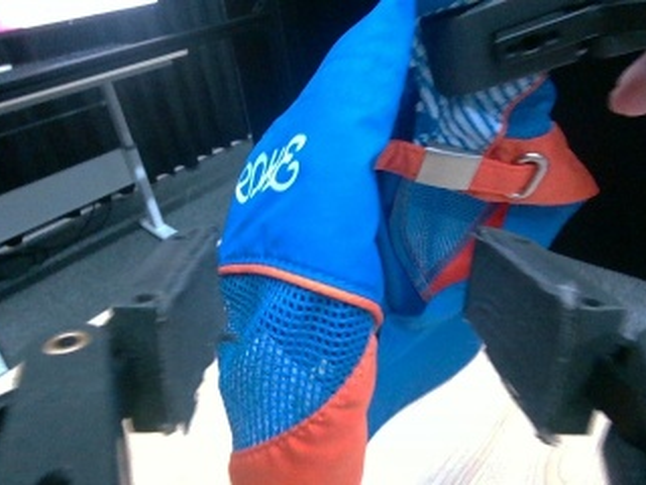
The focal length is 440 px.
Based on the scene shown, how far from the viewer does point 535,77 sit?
13.2 centimetres

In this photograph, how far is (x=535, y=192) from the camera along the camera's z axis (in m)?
0.161

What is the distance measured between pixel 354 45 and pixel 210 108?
2442mm

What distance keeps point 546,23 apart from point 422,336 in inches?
5.47

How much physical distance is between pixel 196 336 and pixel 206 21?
8.436 feet

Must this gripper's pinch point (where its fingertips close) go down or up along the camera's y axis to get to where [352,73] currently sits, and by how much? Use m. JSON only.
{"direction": "up", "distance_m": 0.057}

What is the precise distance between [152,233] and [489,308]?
1956 mm

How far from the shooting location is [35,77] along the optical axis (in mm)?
922

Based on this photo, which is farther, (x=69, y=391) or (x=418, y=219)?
(x=418, y=219)

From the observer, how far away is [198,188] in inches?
87.98

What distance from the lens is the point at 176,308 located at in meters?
0.073

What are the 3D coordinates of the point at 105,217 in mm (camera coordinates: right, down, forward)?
(-1031, -120, 2035)

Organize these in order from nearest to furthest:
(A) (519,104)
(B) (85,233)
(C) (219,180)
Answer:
(A) (519,104)
(B) (85,233)
(C) (219,180)

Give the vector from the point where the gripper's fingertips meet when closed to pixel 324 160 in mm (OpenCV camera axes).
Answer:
(-5, -30, 4)

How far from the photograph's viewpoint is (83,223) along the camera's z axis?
2005 millimetres

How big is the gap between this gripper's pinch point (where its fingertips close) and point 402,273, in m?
0.090

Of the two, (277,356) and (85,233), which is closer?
(277,356)

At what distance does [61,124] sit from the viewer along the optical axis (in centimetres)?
177.4

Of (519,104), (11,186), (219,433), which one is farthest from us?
(11,186)

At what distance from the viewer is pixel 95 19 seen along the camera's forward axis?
4.945 feet

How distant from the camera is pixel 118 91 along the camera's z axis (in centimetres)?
199.9

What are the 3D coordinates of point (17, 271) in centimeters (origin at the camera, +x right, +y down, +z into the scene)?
(-125.0, 12.0, 172.9)

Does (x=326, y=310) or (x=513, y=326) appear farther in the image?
(x=326, y=310)

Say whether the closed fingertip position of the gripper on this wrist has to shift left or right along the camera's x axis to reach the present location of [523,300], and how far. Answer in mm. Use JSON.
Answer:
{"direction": "right", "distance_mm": 32}

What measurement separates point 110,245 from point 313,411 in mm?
1968

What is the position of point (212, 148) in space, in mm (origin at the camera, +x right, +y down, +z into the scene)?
(-638, -543, 2513)

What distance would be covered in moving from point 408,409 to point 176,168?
2.272 m
